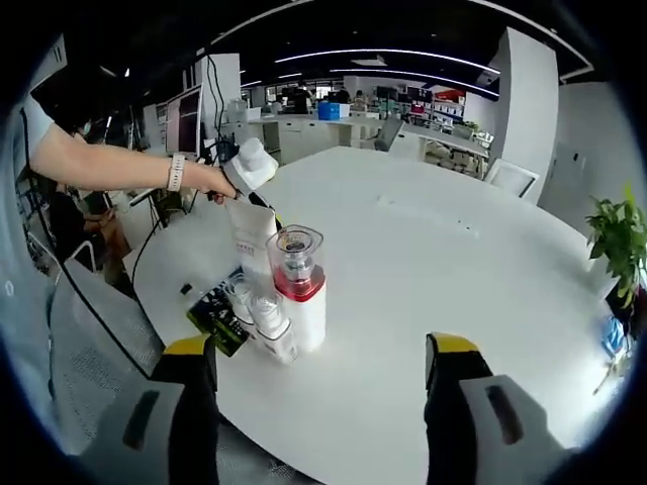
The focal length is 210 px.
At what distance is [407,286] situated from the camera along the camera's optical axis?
0.322 metres

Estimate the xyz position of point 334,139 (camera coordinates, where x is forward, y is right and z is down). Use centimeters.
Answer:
(261.2, 16.7, -136.8)

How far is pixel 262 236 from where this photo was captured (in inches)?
6.59

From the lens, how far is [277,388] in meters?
0.200

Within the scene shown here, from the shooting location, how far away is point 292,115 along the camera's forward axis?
10.280 feet

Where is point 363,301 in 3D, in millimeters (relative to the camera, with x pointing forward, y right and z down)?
(303, 62, 88)

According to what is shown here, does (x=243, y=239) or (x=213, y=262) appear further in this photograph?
(x=213, y=262)

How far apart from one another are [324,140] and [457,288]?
261.5 centimetres

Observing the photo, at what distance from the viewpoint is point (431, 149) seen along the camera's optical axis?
345.7 centimetres

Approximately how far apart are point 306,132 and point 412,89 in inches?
118.17

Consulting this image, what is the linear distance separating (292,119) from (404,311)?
2958 millimetres

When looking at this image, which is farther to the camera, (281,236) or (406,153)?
(406,153)

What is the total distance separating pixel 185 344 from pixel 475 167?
3927 mm

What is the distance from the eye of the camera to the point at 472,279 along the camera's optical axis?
1.060 ft

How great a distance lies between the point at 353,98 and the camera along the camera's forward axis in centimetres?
466.5

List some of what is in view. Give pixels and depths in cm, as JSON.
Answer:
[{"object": "bench", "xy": [425, 243], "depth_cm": 41.3}]

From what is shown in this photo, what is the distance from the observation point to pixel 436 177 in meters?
0.758

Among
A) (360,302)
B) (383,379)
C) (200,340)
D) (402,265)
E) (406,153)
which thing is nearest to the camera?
(200,340)
